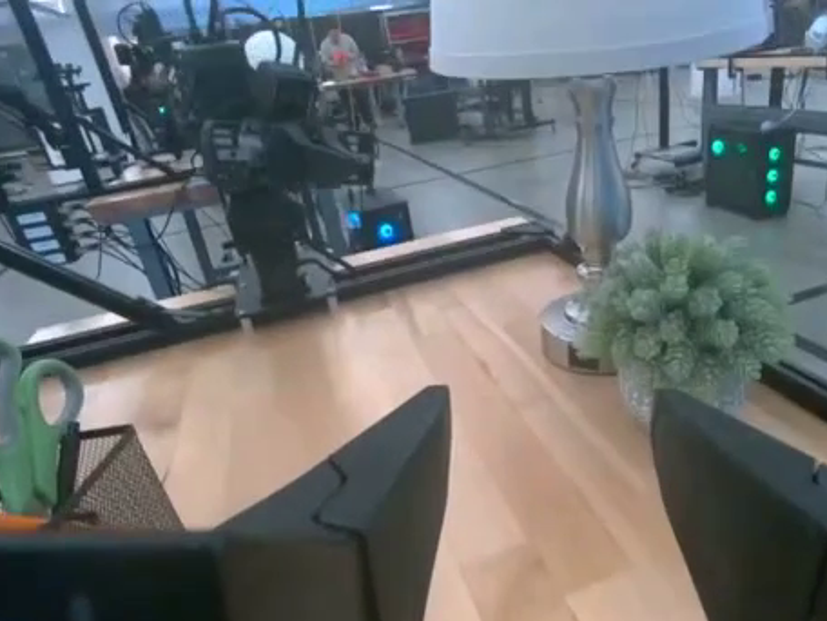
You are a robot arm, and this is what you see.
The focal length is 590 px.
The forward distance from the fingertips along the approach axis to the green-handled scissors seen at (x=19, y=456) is 19cm.
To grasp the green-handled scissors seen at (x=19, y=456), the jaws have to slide left.
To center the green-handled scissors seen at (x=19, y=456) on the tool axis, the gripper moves 29cm to the left and 13cm down.
